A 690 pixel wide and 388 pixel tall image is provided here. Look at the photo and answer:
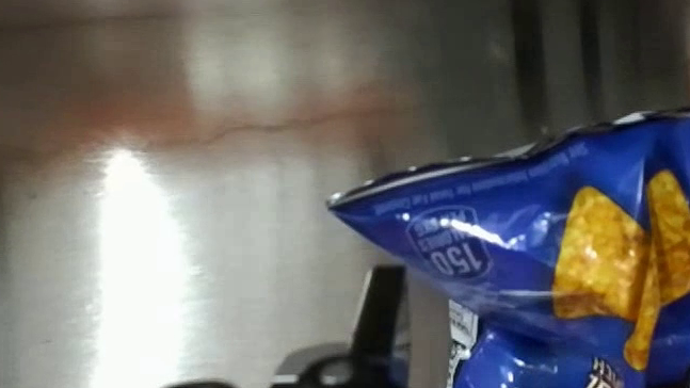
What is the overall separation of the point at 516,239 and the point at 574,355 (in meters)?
0.049

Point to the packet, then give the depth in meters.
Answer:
(592, 235), 0.173 meters

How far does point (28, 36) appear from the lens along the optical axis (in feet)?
0.818

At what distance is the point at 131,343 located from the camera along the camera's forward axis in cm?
25.2

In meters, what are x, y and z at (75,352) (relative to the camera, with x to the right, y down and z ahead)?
(-0.081, 0.049, 0.254)

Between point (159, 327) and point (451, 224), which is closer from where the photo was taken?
point (451, 224)

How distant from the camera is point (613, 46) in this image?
0.743 ft

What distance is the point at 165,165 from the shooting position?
24.7 cm

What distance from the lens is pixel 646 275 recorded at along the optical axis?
0.564 ft

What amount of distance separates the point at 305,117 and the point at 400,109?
2.9 cm

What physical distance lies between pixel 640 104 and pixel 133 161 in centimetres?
15.3

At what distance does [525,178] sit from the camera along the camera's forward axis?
181mm

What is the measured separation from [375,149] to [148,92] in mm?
70

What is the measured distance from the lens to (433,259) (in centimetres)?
18.8

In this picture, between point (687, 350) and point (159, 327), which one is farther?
point (159, 327)

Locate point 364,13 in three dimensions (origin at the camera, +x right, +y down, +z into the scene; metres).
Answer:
(0.006, -0.054, 0.236)

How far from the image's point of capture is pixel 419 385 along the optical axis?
0.795 feet
